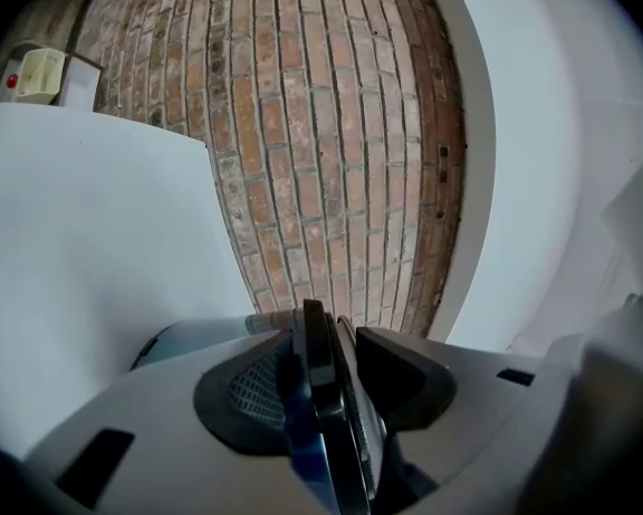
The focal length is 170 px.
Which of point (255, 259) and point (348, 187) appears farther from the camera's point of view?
point (255, 259)

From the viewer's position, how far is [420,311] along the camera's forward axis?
0.646m

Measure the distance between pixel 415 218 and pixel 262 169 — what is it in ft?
1.432

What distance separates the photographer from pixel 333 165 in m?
0.359

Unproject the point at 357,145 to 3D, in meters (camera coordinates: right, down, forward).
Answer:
(0.085, -0.264, 0.345)

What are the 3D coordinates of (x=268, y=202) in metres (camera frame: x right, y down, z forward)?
(-0.125, -0.128, 0.374)

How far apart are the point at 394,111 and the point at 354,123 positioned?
0.119m

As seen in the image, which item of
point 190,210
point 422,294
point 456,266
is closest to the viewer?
point 190,210

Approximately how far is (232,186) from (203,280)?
0.719 ft

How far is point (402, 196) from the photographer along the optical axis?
16.41 inches

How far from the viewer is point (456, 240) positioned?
490 millimetres

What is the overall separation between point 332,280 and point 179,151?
0.472 m

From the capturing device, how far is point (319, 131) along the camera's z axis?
319mm

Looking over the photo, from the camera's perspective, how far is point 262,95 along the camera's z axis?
264 mm

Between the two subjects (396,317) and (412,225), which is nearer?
(412,225)

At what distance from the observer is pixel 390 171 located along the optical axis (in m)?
0.383

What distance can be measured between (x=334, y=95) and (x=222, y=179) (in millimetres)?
320

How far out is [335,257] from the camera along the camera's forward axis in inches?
18.42

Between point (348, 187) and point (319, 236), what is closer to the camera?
point (348, 187)

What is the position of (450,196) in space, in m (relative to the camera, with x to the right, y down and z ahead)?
(0.409, -0.190, 0.434)

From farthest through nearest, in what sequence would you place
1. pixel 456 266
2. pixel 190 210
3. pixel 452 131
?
pixel 456 266 > pixel 452 131 > pixel 190 210

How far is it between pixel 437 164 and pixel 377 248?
1.006ft

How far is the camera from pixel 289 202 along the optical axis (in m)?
0.382
